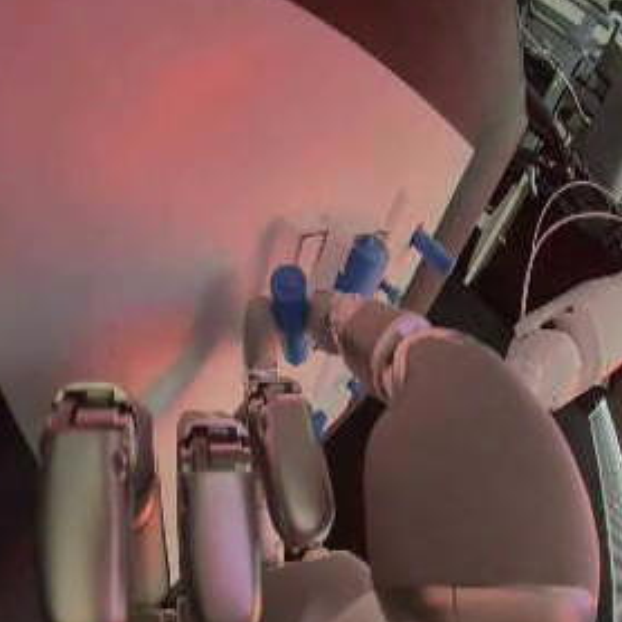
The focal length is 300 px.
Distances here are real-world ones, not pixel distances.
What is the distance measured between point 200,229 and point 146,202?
0.072 feet

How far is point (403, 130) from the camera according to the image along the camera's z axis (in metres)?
0.163

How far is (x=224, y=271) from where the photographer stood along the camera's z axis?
117 millimetres

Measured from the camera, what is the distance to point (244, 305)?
0.451 ft

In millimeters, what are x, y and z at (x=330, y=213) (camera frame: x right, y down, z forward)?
(9, -40, 153)

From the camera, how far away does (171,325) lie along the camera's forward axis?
0.107m

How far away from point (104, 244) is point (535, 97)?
749mm

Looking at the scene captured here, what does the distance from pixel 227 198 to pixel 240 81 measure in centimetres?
3.1

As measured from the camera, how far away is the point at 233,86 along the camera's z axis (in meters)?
0.080

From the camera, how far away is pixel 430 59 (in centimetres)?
14.3

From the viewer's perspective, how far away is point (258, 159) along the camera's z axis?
102 mm

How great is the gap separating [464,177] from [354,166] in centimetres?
24.7

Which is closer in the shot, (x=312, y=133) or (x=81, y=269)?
(x=81, y=269)

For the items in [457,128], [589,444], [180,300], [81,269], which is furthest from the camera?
[589,444]

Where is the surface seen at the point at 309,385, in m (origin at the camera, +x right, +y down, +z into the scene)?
(-0.001, 0.055, 0.271)

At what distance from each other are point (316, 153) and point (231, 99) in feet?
0.155

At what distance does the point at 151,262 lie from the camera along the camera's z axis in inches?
3.46

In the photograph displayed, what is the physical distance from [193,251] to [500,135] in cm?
44.4

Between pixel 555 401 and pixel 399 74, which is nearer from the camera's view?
pixel 399 74

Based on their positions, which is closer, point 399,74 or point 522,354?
point 399,74

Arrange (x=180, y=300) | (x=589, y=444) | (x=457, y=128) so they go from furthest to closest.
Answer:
(x=589, y=444), (x=457, y=128), (x=180, y=300)

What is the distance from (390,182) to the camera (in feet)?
0.604

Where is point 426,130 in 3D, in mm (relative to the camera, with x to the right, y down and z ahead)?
(74, -99, 182)
